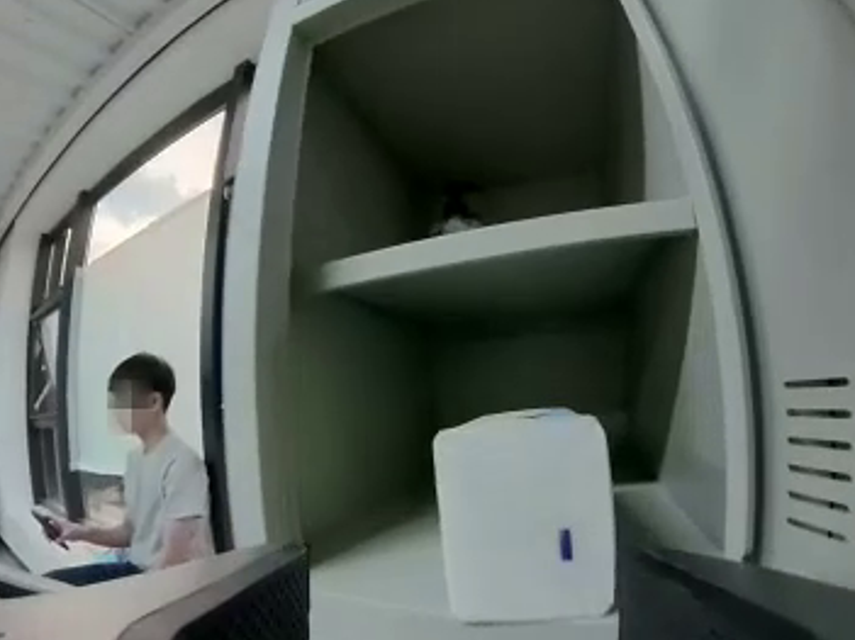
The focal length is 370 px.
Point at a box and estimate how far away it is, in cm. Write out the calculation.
Location: (527, 519)
Edge pixels: (440, 523), (613, 509)
Apparent span = √((613 - 440)² + (523 - 509)²) = 174 px
Physical span ≈ 7.6 cm
Distance = focal length · physical span / apparent span = 370 · 7.6 / 174 = 16.2 cm
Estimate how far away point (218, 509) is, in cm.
105.8
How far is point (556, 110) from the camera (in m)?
0.37
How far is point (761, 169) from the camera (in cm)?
11.1
